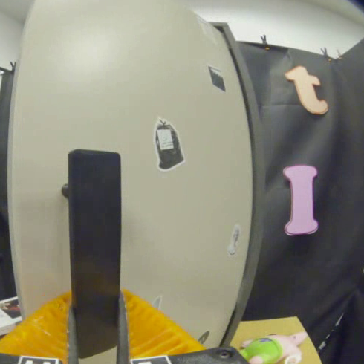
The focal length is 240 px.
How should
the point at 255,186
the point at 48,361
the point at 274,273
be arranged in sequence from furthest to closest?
the point at 274,273, the point at 255,186, the point at 48,361

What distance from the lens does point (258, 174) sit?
39.6 cm

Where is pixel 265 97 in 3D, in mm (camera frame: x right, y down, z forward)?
(407, -420, 971)

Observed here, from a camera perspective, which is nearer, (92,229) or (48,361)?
(48,361)

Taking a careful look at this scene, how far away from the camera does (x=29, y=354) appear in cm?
5.3

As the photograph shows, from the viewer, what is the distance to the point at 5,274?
0.909 meters

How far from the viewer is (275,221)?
0.928m

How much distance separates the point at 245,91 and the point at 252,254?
0.317 meters

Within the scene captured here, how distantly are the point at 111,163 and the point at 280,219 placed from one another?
94.2 cm

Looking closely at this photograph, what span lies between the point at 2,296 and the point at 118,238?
1.306 metres

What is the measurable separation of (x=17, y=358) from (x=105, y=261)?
2.97 inches

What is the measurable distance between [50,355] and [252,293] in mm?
1052

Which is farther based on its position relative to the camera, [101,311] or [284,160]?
[284,160]

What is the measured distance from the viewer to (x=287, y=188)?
36.69 inches

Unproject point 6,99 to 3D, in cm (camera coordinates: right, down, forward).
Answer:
(-88.4, -54.2, 95.7)

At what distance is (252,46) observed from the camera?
990 mm

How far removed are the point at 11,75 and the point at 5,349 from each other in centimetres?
149.6

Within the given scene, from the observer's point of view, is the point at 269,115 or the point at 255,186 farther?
the point at 269,115

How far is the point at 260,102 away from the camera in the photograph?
3.189 feet

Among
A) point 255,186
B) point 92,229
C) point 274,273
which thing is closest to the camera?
point 92,229

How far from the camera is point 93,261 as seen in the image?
0.363 feet

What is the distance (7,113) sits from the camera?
949 mm

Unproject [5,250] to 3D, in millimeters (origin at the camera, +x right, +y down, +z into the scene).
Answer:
(-869, 400, 915)
